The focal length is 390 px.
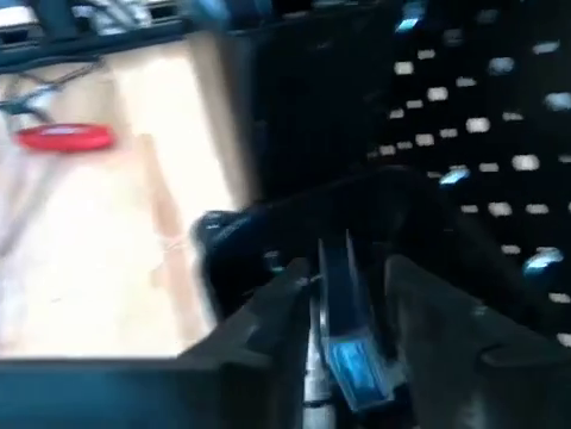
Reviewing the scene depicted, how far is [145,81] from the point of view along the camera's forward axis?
1.292ft

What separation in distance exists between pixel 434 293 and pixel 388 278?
0.081 ft

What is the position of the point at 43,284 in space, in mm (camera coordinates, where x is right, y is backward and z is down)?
(-148, -244, 43)

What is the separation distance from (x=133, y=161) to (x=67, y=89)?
5.65 inches

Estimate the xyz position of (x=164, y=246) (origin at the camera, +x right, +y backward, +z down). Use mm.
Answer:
(-79, -258, 21)

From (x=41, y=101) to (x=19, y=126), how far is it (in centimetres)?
3.8

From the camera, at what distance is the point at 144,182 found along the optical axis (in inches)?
11.75

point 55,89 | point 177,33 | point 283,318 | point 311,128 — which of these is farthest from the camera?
point 177,33

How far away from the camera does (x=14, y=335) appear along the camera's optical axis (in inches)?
8.77

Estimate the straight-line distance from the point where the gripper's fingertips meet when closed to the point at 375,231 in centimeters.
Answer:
7.9

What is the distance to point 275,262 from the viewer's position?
0.556 ft

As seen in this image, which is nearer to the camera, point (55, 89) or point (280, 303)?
point (280, 303)

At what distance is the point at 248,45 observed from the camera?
121 mm

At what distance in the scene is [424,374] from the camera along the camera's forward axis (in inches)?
3.03

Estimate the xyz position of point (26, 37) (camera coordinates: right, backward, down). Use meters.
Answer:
(-0.273, -0.420, -0.187)

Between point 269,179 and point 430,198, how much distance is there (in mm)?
73

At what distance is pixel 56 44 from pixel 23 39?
41 millimetres

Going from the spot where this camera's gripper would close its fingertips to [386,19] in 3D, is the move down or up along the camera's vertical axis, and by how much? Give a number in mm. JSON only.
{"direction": "up", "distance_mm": 88}

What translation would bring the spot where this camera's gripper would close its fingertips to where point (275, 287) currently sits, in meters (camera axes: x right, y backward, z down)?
(-0.019, 0.024, -0.002)

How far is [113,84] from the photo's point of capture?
394 mm

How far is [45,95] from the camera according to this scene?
1.257 ft

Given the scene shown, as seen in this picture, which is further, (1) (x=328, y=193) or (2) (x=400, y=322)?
(1) (x=328, y=193)

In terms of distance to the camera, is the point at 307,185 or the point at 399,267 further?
the point at 307,185

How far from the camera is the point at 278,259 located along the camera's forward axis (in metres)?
0.170

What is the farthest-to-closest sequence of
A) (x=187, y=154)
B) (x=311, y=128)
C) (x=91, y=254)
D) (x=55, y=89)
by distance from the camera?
(x=55, y=89)
(x=187, y=154)
(x=91, y=254)
(x=311, y=128)

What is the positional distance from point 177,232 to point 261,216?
0.396 feet

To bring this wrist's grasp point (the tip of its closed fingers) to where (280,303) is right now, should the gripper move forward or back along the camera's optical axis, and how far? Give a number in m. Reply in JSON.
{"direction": "back", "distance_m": 0.032}
